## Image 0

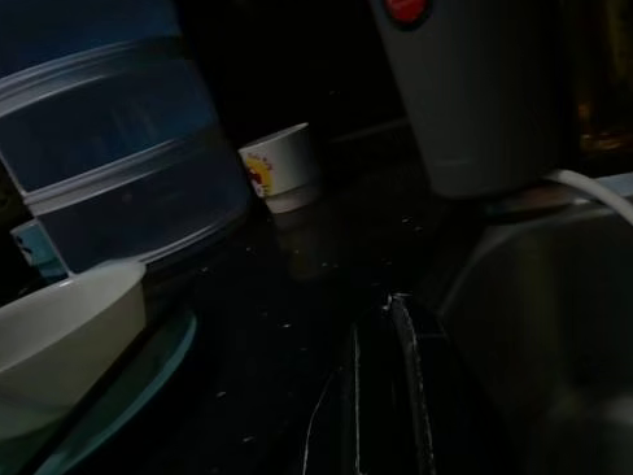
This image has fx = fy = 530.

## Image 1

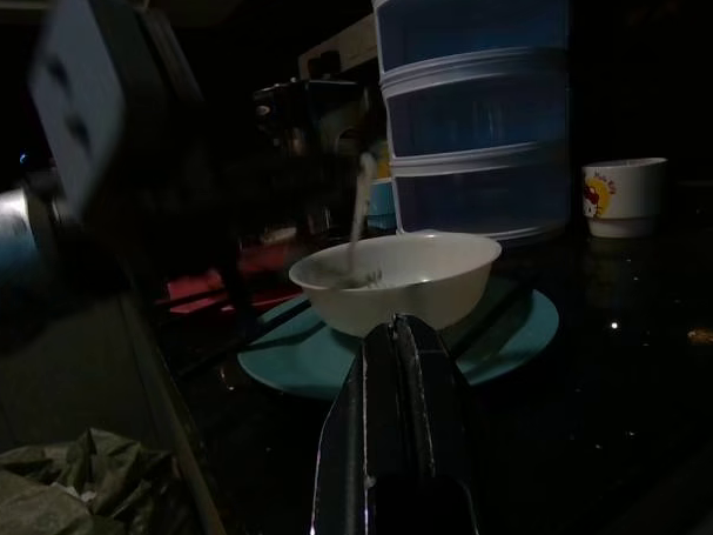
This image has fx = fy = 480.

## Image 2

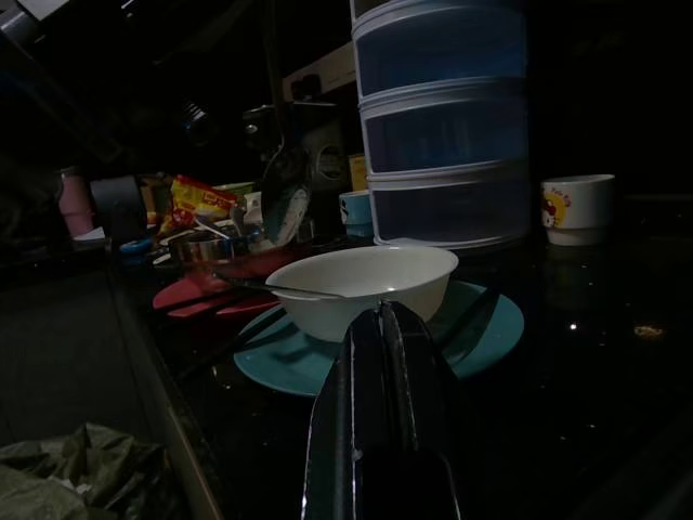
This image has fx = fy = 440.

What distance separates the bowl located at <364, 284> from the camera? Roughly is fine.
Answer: ~42 cm.
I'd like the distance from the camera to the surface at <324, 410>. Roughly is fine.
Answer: ~8 cm.
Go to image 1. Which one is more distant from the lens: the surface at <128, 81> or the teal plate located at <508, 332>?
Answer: The teal plate located at <508, 332>.
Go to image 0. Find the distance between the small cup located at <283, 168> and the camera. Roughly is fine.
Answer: ~57 cm.
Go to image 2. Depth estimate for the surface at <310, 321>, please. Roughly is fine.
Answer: ~31 cm.
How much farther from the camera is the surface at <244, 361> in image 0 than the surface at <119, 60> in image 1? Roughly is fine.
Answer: 16 cm.
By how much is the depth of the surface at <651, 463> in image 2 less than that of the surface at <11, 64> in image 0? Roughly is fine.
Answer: 37 cm.
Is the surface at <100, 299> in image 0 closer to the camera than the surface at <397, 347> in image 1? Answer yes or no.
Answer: No.
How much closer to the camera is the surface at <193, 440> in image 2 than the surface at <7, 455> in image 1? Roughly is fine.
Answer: 82 cm.
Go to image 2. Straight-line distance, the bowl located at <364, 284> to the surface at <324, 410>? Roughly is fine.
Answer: ~34 cm.
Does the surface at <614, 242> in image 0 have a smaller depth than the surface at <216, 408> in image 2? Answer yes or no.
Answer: No.
